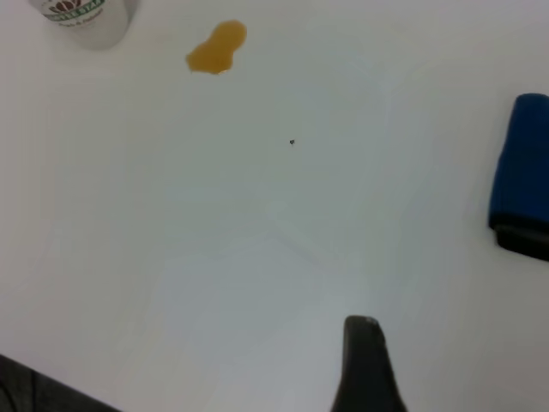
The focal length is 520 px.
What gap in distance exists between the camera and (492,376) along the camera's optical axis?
360 millimetres

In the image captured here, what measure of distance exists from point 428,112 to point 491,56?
7.2 centimetres

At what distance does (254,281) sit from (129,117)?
18.6cm

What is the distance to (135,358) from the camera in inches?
15.77

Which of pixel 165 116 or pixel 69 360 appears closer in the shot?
pixel 69 360

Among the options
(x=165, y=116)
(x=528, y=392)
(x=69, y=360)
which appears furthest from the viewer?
(x=165, y=116)

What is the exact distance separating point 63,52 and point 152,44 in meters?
0.085

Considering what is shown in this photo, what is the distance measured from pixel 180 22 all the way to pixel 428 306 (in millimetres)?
329

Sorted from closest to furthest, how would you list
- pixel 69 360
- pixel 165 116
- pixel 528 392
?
pixel 528 392 < pixel 69 360 < pixel 165 116

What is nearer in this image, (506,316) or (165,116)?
(506,316)

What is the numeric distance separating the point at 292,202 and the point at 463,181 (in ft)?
0.432

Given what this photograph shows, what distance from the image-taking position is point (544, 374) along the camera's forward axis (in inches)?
13.99

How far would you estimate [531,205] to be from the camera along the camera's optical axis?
378mm

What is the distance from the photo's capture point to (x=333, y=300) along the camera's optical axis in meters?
0.390

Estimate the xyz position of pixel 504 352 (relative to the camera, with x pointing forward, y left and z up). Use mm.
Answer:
(363, -162, -98)

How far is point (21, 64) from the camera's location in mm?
493

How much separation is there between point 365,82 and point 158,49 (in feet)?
0.624

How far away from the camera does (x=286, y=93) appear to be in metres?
0.446

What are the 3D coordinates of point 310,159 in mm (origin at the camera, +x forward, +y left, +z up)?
(426, -33, 42)

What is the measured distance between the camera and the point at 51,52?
0.492 m

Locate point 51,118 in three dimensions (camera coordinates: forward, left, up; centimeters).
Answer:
(47.3, 19.6, 8.2)

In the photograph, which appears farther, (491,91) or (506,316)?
(491,91)

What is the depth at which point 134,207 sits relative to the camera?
0.436m
